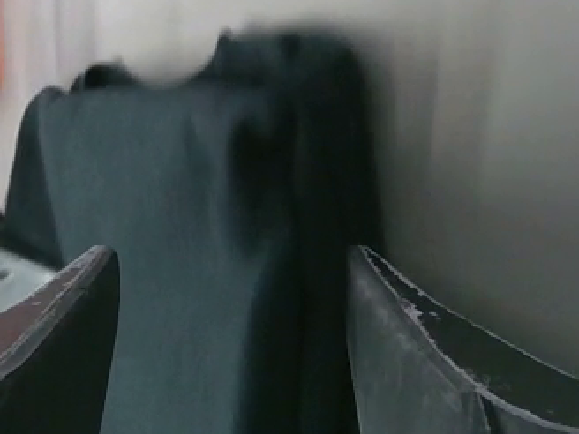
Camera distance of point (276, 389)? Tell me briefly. 149 mm or so.
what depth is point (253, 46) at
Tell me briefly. Roughly 174 mm from the viewpoint.
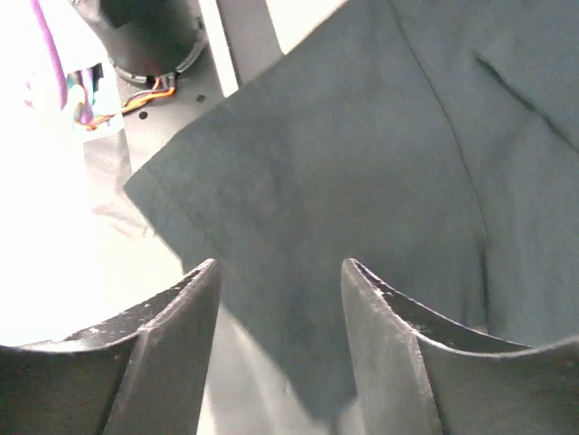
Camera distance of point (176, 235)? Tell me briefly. 220 mm or so.
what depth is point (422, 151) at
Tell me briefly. Roughly 225 mm from the viewpoint.
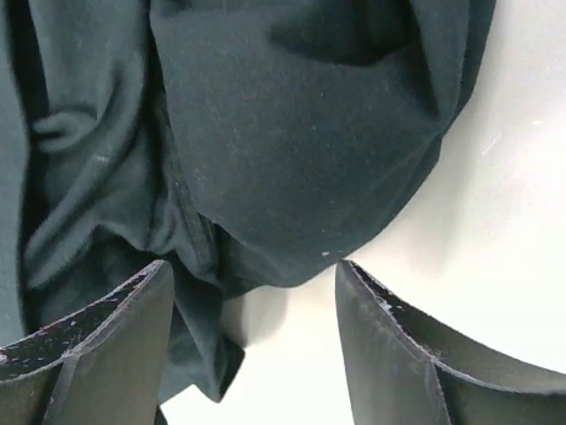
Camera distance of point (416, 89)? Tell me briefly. 122 mm or so.
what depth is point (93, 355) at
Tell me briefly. Roughly 78 mm from the viewpoint.
